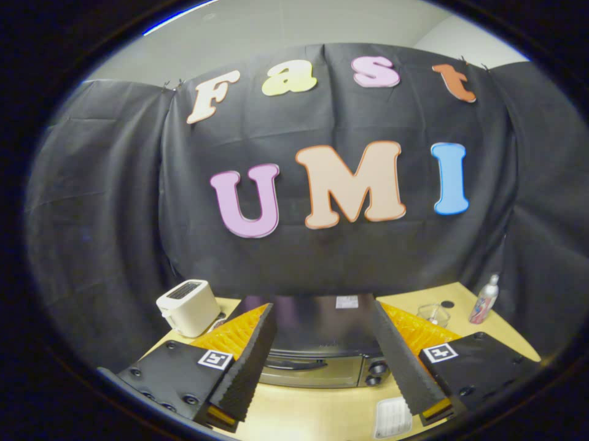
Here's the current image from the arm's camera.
What is the true 3D distance from the handle at <293, 365> to the white pop-up toaster at <188, 306>, in cm? Round it. Say it as you would aloud. forty-five centimetres
Depth ordering question: the small bottle at <484, 301> in front of the toaster oven at <321, 352> relative to the camera? Reply YES or NO. NO
I need to know: is the white pop-up toaster at <188, 306> nearer the camera than the handle at <293, 365> is? Reply YES or NO. NO
Along the viewing direction, how far away is the surface at <186, 330>, in cm? Round it. Say it as you would aloud. forty-nine centimetres
How far is it from the toaster oven at <321, 352> over to the small bottle at <484, 301>, in cm? Round it. Say it as you would aloud. fifty-one centimetres
What's the depth of the surface at <476, 172> in this frame, in cm? Round it. Say it as you would aloud. fifty-four centimetres
How far does the camera sit from the surface at <363, 326>, in cm? Round it. Say it as you would aloud. thirty-one centimetres
What's the distance from my viewpoint to the surface at <288, 302>, in cm? Round it. Say it as you would aloud. forty-five centimetres
